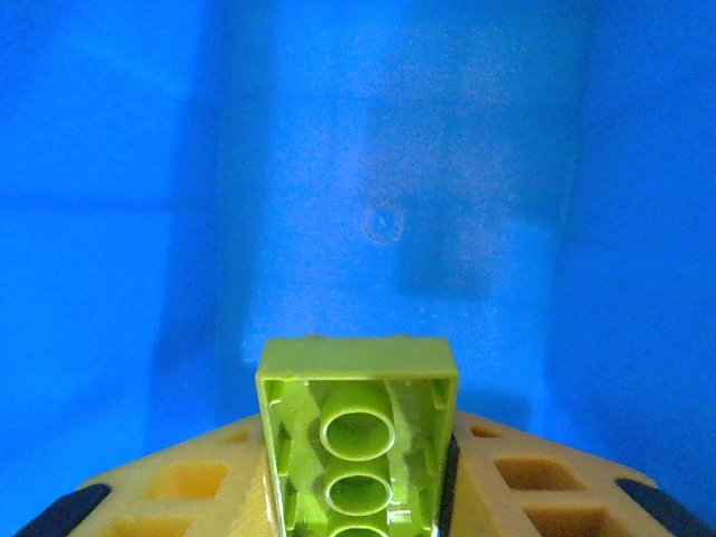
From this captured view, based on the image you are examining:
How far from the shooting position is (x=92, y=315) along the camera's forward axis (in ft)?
0.365

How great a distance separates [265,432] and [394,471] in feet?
0.087

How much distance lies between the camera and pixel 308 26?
0.506 feet

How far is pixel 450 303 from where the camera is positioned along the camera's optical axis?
0.528 ft

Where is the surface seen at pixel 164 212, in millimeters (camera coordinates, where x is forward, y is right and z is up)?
(138, -61, 18)

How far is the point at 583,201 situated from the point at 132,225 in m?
0.136

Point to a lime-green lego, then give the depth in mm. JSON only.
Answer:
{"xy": [358, 426], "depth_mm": 78}

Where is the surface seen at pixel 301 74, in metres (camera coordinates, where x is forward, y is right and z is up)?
(0.157, -0.020, 0.069)

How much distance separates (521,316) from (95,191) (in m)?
0.139

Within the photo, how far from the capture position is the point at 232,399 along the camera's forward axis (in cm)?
17.7

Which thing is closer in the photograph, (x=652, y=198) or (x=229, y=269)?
(x=652, y=198)

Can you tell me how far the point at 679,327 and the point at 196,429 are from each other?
0.160m

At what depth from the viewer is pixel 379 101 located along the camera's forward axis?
0.508 feet

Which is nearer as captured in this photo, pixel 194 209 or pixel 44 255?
pixel 44 255

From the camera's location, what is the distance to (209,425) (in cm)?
17.8

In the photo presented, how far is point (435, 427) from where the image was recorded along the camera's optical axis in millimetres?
77

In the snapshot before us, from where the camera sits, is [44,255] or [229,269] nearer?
[44,255]

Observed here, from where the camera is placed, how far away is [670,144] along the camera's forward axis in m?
0.098
